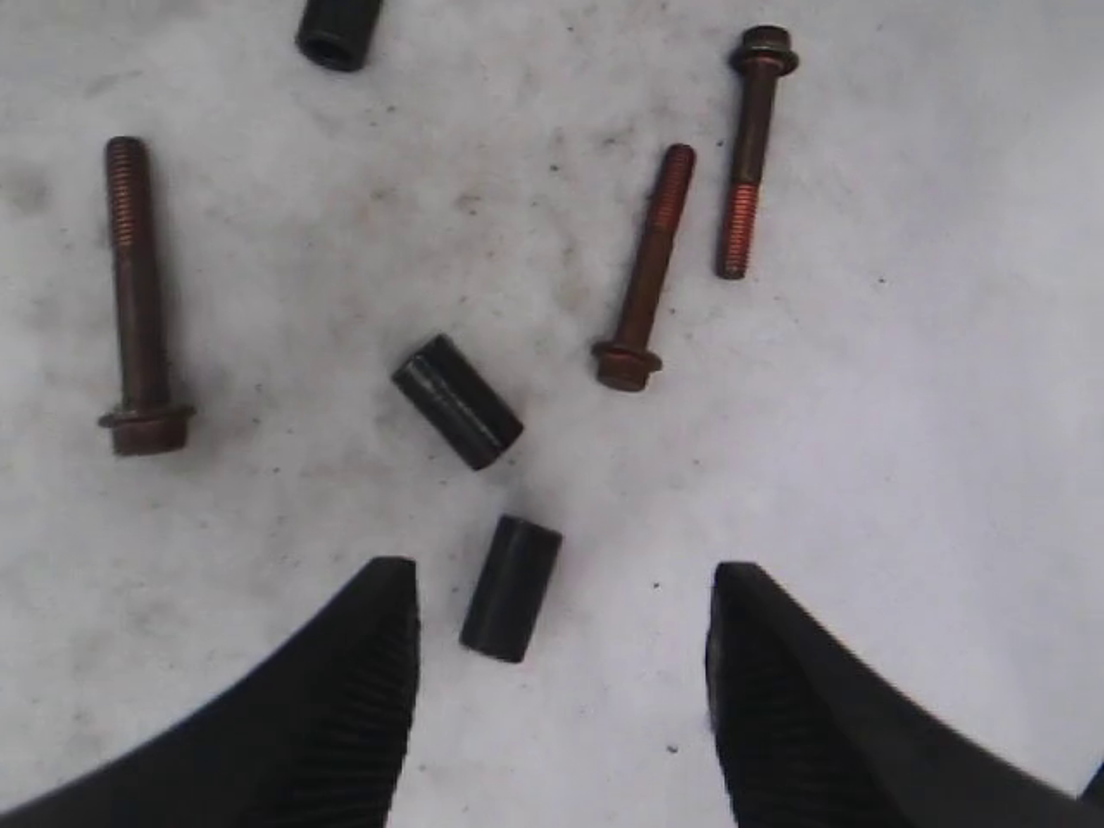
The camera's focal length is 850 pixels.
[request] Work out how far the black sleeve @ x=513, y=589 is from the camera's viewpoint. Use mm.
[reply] Around 214 mm
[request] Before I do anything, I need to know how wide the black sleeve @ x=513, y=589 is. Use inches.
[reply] Around 0.7 in
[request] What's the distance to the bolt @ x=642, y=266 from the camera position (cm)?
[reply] Around 23.9 cm
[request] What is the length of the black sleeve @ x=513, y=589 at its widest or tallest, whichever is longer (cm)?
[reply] Around 3.4 cm
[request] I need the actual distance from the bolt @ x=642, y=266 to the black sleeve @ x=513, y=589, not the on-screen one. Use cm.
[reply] Around 9.5 cm
